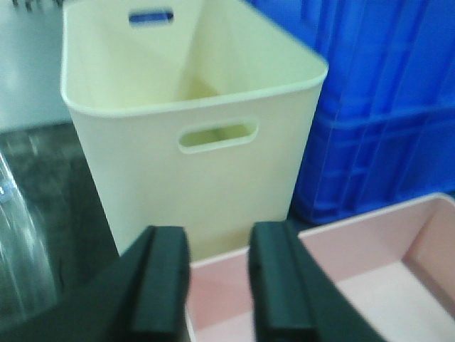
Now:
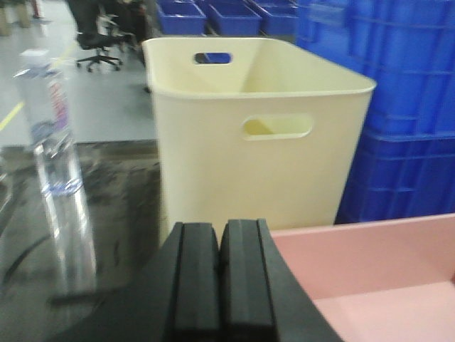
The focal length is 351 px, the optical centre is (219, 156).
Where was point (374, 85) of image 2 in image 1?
[326, 70]
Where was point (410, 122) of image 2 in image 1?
[365, 106]
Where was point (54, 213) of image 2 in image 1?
out of view
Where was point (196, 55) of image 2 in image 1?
[131, 16]
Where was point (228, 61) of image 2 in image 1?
[170, 20]
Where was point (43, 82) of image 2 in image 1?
out of view
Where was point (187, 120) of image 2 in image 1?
[110, 140]
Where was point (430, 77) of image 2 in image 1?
[387, 52]
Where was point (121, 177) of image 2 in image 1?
[63, 170]
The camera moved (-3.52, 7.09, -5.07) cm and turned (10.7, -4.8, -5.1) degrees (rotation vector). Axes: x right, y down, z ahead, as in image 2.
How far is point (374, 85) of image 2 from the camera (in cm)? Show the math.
In image 1: (326, 70)
Lens distortion: small
Without the rotation = (326, 70) rotated by (-10.7, 4.8, 5.1) degrees = (360, 147)
Shift in y = 147 - 85 = 62 px
Pixels from centre = 147 - 156 = -9 px
Depth = (focal length * move down - pixels from centre * move ahead) / shift = (351 * 7.09 - (-9) * (-5.07)) / 62 = (2488.59 - 45.63) / 62 = 2442.96 / 62 = 39.4 cm
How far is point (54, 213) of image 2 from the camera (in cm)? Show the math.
In image 1: out of view, so can't triangulate
Depth: about 54.5 cm
